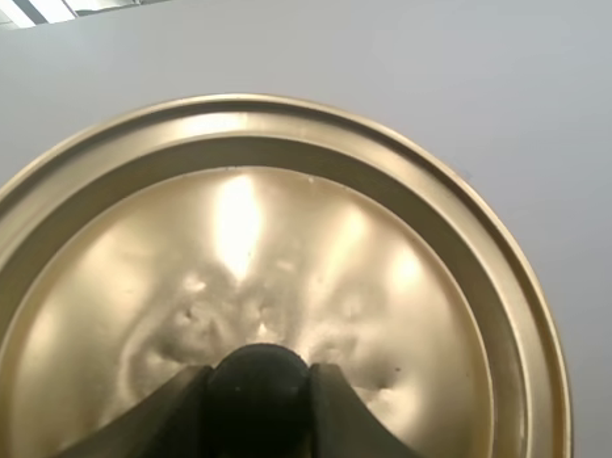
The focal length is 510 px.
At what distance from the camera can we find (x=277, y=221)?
6.30 inches

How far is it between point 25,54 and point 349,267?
369 mm

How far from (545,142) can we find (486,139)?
0.044 m

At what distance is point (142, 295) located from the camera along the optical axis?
151 mm

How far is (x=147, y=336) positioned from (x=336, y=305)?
0.183ft

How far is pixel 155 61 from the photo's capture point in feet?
1.321

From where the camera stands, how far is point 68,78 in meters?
0.399

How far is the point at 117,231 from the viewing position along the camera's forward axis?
0.158 m

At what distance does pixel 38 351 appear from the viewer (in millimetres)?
146

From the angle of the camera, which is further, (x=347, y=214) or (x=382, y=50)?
(x=382, y=50)

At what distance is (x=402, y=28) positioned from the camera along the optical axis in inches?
15.96

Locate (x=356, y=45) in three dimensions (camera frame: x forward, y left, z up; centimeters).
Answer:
(40.2, -3.9, 14.2)

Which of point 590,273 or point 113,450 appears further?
point 590,273

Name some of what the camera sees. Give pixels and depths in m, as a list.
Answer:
- golden lid [231,302]: 0.151 m

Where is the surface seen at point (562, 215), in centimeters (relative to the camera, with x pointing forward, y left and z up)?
(36.6, -18.6, 0.9)

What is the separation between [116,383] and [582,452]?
1.191 ft

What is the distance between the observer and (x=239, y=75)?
39.8cm

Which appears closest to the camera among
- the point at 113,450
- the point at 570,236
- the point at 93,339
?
the point at 113,450
